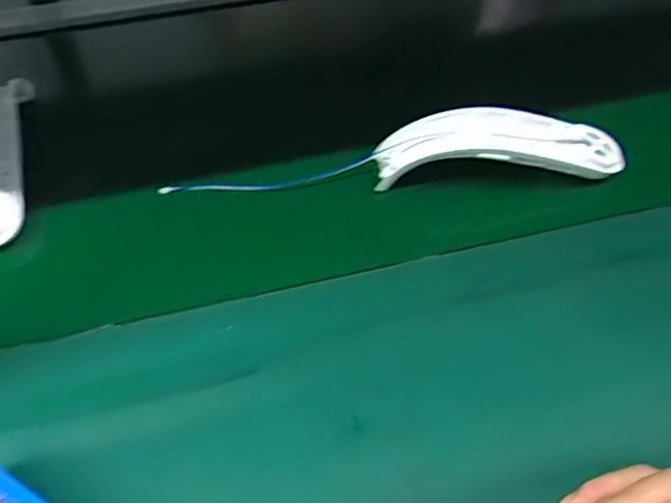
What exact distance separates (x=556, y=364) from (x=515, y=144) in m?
0.202

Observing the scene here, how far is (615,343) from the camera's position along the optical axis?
0.539 m

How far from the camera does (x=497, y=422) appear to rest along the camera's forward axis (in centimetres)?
57.4

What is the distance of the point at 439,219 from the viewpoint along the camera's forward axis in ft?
2.050

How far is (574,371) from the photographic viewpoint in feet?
1.860

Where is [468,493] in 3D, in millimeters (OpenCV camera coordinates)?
(81, 148, 391)

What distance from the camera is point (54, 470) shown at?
0.385 meters

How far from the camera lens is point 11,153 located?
512 mm

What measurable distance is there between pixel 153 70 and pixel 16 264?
0.502 metres

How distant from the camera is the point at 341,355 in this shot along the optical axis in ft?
1.433

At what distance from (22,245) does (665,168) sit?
2.359 ft

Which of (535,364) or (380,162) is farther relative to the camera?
(535,364)

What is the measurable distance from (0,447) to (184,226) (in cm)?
22.9

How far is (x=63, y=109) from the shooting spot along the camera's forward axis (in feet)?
3.199

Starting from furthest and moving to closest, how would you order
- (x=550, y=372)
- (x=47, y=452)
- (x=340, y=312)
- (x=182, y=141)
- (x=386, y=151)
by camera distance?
(x=182, y=141) → (x=550, y=372) → (x=386, y=151) → (x=340, y=312) → (x=47, y=452)

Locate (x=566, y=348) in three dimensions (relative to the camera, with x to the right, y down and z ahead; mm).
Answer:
(204, 86, 566)

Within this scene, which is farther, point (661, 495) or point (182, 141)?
point (182, 141)

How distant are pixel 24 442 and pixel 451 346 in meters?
0.363

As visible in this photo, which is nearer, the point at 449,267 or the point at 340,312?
the point at 340,312

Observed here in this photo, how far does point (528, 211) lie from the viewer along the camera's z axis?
22.88 inches

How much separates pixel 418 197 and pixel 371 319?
195 mm

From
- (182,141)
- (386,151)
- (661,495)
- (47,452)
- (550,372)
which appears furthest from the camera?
(182,141)

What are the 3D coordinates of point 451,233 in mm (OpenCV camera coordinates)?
(114, -18, 630)
